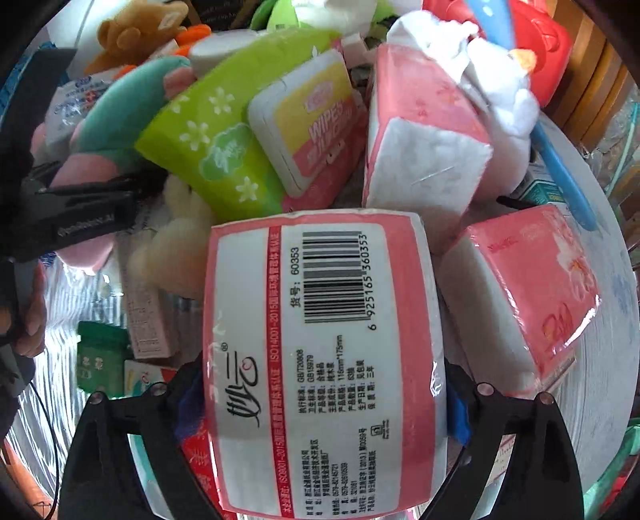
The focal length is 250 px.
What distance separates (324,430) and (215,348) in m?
0.046

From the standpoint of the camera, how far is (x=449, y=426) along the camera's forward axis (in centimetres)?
6.6

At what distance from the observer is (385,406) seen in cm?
6.9

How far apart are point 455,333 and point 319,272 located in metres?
0.103

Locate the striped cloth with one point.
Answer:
[68,304]

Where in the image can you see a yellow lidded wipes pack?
[308,120]

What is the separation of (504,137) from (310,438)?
0.207 metres

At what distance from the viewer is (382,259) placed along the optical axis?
86 millimetres

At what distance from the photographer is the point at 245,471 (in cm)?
6.2

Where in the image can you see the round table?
(600, 380)

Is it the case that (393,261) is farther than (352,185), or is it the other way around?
(352,185)

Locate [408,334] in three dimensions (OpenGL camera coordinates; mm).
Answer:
(30, -21, -77)

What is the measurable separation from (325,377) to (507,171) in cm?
18.5

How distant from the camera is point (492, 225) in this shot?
0.105 meters

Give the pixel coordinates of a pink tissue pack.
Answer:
(424,132)

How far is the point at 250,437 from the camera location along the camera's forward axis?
0.067 m

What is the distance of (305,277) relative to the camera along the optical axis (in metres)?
0.084

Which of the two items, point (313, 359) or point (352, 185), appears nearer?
point (313, 359)

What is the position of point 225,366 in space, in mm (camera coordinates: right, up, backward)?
(-32, -32, -75)

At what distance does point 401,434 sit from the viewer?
0.066m

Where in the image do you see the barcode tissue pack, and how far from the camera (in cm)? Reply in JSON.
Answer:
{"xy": [324, 360], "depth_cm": 7.5}
